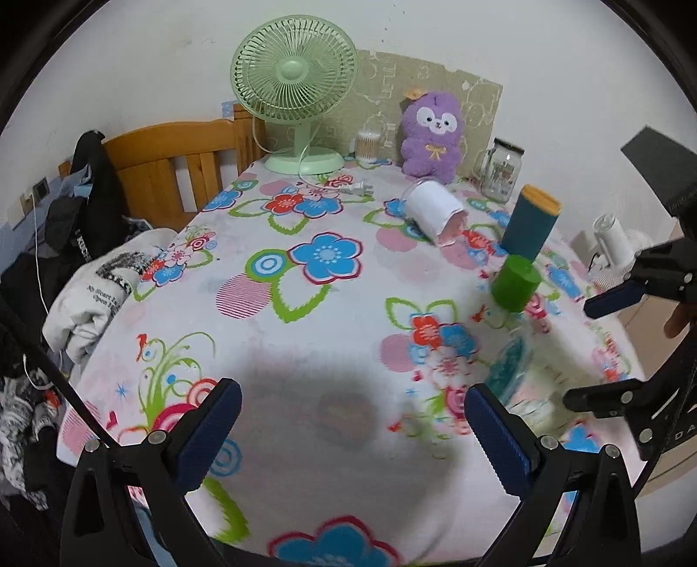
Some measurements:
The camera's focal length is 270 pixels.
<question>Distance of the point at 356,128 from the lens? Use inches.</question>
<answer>The depth is 21.6 inches.</answer>
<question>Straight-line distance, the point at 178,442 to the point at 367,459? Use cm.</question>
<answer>Around 13.1 centimetres, point to point.</answer>
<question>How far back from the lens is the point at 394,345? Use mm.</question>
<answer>Around 226 millimetres.</answer>
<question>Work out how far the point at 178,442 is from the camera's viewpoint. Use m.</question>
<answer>Roughly 0.062 metres.</answer>
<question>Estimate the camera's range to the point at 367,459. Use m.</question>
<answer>I'd estimate 0.158 metres.</answer>
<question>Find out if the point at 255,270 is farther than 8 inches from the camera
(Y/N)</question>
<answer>Y</answer>
